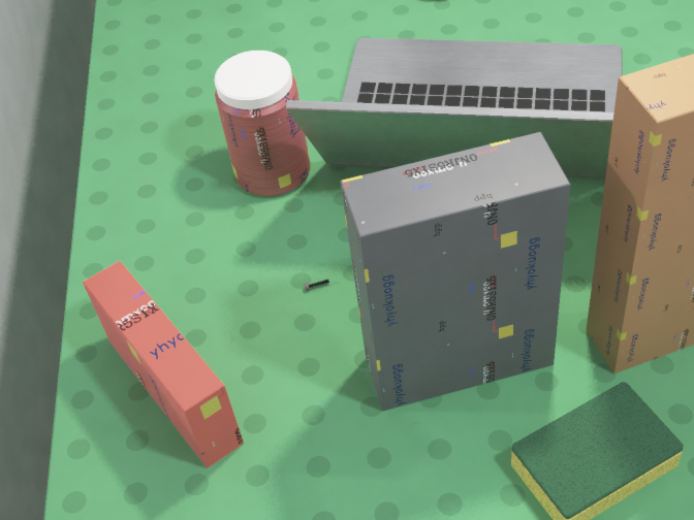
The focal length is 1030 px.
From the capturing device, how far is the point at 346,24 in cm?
122.9

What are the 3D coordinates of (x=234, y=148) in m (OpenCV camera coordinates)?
(-0.109, -0.109, 1.009)

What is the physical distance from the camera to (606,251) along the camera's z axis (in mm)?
804

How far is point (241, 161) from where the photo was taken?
1.018m

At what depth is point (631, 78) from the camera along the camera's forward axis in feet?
2.255

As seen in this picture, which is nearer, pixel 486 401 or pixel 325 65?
pixel 486 401

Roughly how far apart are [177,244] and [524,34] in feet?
1.554

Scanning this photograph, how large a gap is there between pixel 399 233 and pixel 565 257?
0.990 ft

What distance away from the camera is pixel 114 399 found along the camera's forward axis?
907 mm

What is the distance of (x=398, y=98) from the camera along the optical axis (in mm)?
1113

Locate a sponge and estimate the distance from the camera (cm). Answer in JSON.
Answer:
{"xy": [596, 455], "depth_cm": 79.1}

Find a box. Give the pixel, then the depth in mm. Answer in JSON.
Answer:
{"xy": [165, 363], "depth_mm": 818}

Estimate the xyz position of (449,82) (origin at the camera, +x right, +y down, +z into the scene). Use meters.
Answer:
(0.112, -0.194, 1.124)

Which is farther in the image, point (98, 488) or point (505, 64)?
point (505, 64)

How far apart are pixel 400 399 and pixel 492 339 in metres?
0.095

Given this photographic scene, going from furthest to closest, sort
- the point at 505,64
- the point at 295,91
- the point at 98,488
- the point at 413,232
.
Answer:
the point at 505,64 > the point at 295,91 > the point at 98,488 > the point at 413,232

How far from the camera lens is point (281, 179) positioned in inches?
40.54

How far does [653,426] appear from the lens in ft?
2.631

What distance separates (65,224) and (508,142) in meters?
1.088
